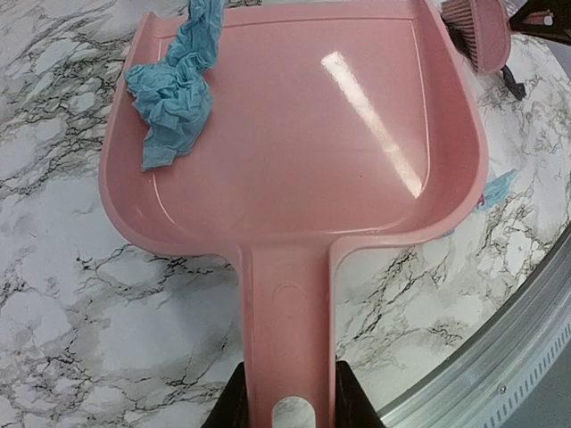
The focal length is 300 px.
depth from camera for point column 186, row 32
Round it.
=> Around 4 in.
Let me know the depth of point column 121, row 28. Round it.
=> Around 10 in.
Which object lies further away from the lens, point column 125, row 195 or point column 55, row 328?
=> Point column 55, row 328.
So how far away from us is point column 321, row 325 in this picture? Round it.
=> Around 3 in.
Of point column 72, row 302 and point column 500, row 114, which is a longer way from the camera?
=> Point column 500, row 114.
